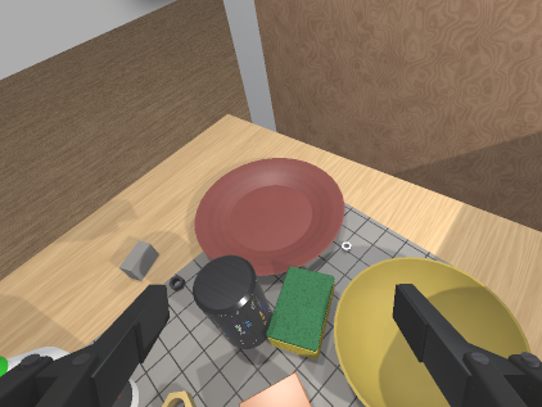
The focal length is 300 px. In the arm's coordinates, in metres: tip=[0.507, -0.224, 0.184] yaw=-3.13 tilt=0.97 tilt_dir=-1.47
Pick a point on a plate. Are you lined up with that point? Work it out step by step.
Plate: at (270, 215)
Where the gripper would land, going straight down: (311, 394)
Gap right in the picture ~ -0.053 m
Gap up in the picture ~ 0.261 m
Picture right, in the arm's axes = (cos(yaw), sin(yaw)) = (cos(-3.13), sin(-3.13)) = (-1.000, -0.012)
Picture up, in the arm's axes = (-sin(yaw), cos(yaw)) = (0.012, -1.000)
Move = gap right * picture right + gap up * picture up = -0.053 * (-1.000, -0.012) + 0.261 * (0.012, -1.000) = (0.056, -0.260) m
Goal = tip + move = (0.507, -0.224) + (0.056, -0.260) = (0.563, -0.484) m
Length of the move = sqrt(0.056**2 + (-0.260)**2) = 0.266 m
Lined up (within 0.02 m)? 0.266 >= 0.02, so no
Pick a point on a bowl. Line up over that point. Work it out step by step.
Bowl: at (391, 357)
Where the gripper would land, going straight down: (311, 394)
Gap right in the picture ~ 0.093 m
Gap up in the picture ~ 0.035 m
Picture right, in the arm's axes = (cos(yaw), sin(yaw)) = (cos(-3.13), sin(-3.13)) = (-1.000, -0.012)
Picture up, in the arm's axes = (-sin(yaw), cos(yaw)) = (0.012, -1.000)
Move = gap right * picture right + gap up * picture up = 0.093 * (-1.000, -0.012) + 0.035 * (0.012, -1.000) = (-0.093, -0.036) m
Goal = tip + move = (0.507, -0.224) + (-0.093, -0.036) = (0.414, -0.260) m
Length of the move = sqrt((-0.093)**2 + (-0.036)**2) = 0.100 m
Lined up to begin with (within 0.02 m)? 0.100 >= 0.02, so no
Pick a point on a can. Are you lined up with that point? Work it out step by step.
Can: at (233, 301)
Where the gripper would land, going straight down: (311, 394)
Gap right in the picture ~ -0.065 m
Gap up in the picture ~ 0.061 m
Picture right, in the arm's axes = (cos(yaw), sin(yaw)) = (cos(-3.13), sin(-3.13)) = (-1.000, -0.012)
Picture up, in the arm's axes = (-sin(yaw), cos(yaw)) = (0.012, -1.000)
Move = gap right * picture right + gap up * picture up = -0.065 * (-1.000, -0.012) + 0.061 * (0.012, -1.000) = (0.066, -0.060) m
Goal = tip + move = (0.507, -0.224) + (0.066, -0.060) = (0.573, -0.284) m
Length of the move = sqrt(0.066**2 + (-0.060)**2) = 0.089 m
Lined up (within 0.02 m)? 0.089 >= 0.02, so no
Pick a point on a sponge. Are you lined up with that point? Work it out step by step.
Sponge: at (302, 312)
Where the gripper would land, going straight down: (311, 394)
Gap right in the picture ~ -0.004 m
Gap up in the picture ~ 0.078 m
Picture right, in the arm's axes = (cos(yaw), sin(yaw)) = (cos(-3.13), sin(-3.13)) = (-1.000, -0.012)
Picture up, in the arm's axes = (-sin(yaw), cos(yaw)) = (0.012, -1.000)
Move = gap right * picture right + gap up * picture up = -0.004 * (-1.000, -0.012) + 0.078 * (0.012, -1.000) = (0.005, -0.078) m
Goal = tip + move = (0.507, -0.224) + (0.005, -0.078) = (0.512, -0.302) m
Length of the move = sqrt(0.005**2 + (-0.078)**2) = 0.078 m
Lined up (within 0.02 m)? 0.078 >= 0.02, so no
